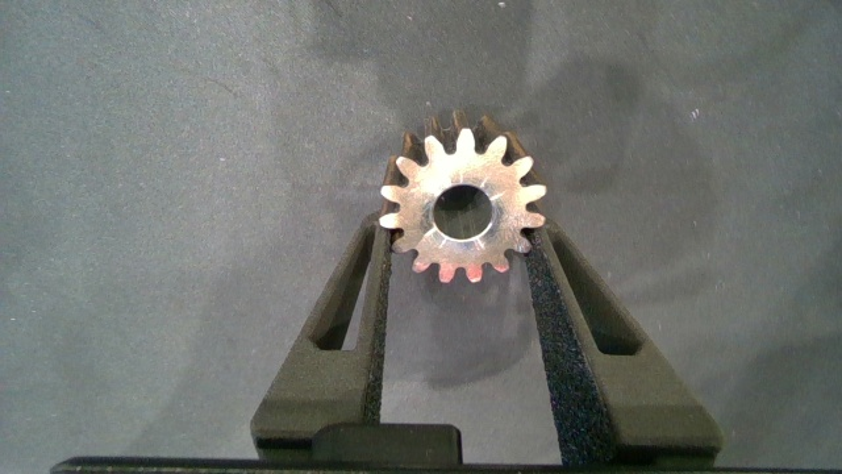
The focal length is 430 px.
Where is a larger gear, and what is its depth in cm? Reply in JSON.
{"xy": [466, 169], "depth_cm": 10.9}
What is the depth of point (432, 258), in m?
0.122
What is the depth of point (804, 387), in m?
0.186
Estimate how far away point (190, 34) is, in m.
0.118
